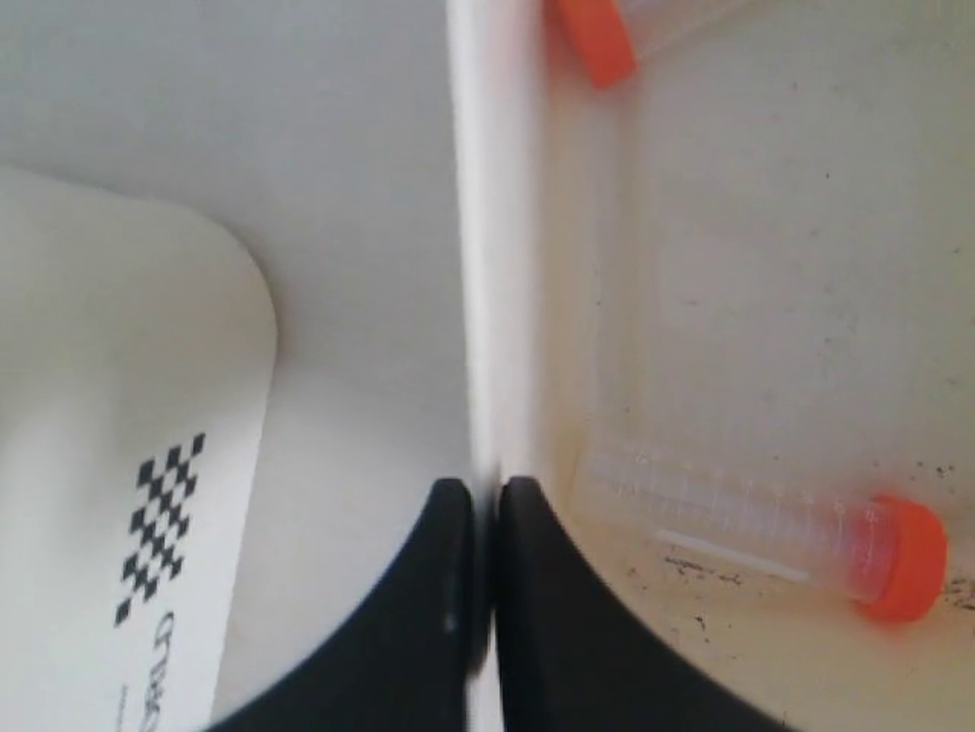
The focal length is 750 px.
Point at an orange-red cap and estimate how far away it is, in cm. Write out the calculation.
Location: (594, 23)
Endpoints: (573, 46), (625, 26)
Apparent span = sqrt((625 - 573)^2 + (46 - 26)^2) = 56 px
Physical span: about 1.7 cm
Distance = focal length * physical span / apparent span = 750 * 1.7 / 56 = 22.8 cm
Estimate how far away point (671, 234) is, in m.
0.24
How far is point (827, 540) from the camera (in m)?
0.23
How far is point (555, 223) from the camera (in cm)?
24.6
